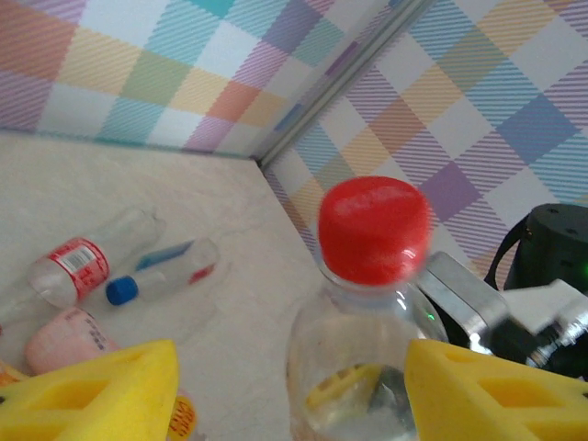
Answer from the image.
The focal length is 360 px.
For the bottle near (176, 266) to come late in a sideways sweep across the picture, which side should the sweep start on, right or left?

Right

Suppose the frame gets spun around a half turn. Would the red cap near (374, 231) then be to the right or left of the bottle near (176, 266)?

Left

